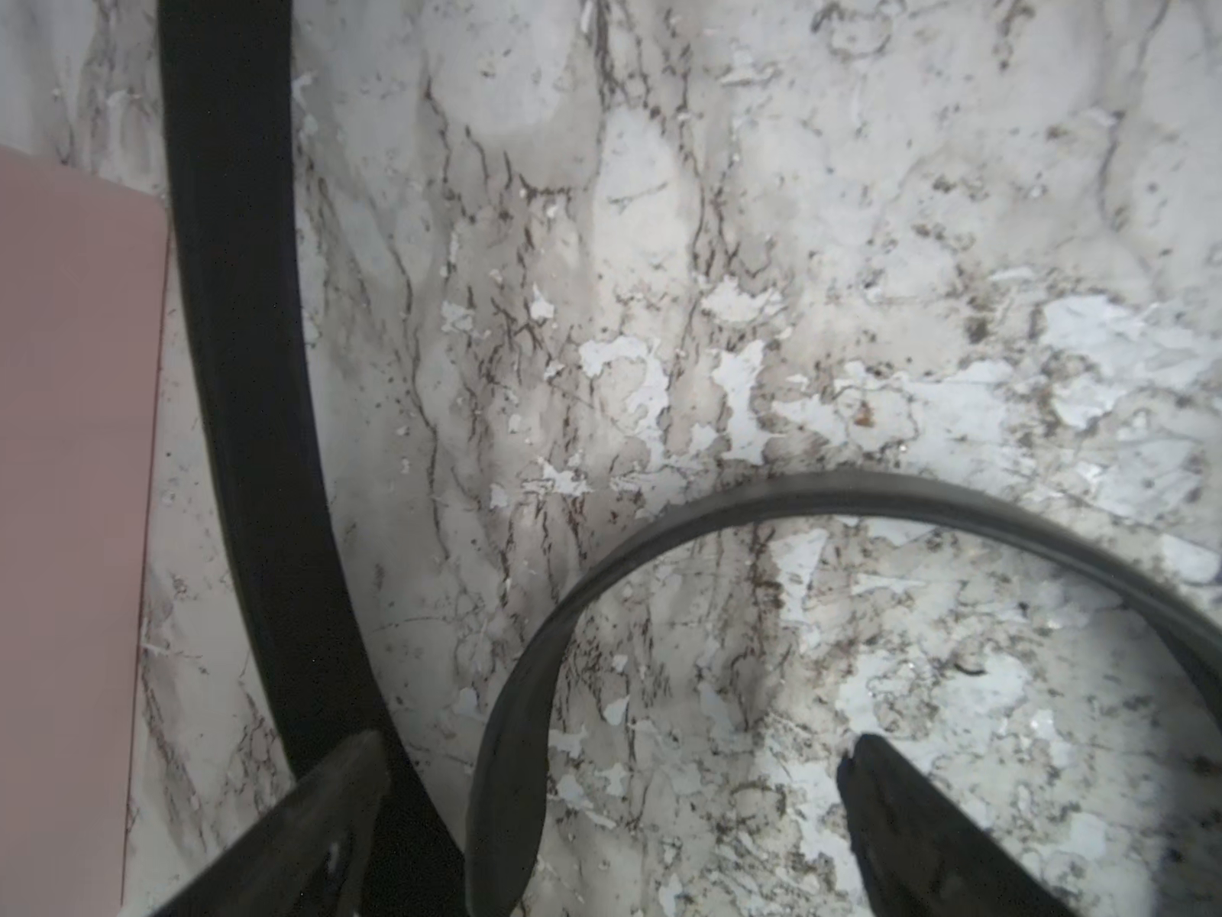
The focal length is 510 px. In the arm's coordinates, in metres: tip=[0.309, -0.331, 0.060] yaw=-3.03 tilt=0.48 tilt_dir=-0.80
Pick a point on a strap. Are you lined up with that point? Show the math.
Strap: at (223, 40)
Spot straight below the gripper: (652, 648)
Offset right in the picture ≈ -0.109 m
Offset up in the picture ≈ 0.151 m
Picture right, in the arm's axes = (cos(yaw), sin(yaw)) = (cos(-3.03), sin(-3.03)) = (-0.994, -0.111)
Picture up, in the arm's axes = (-sin(yaw), cos(yaw)) = (0.111, -0.994)
Move = offset right × picture right + offset up × picture up = -0.109 × (-0.994, -0.111) + 0.151 × (0.111, -0.994) = (0.125, -0.138) m
New position = tip + move = (0.309, -0.331) + (0.125, -0.138) = (0.434, -0.469) m
Distance to move = √(0.125² + (-0.138)²) = 0.186 m
Lined up (within 0.02 m)? 0.186 ≥ 0.02, so no
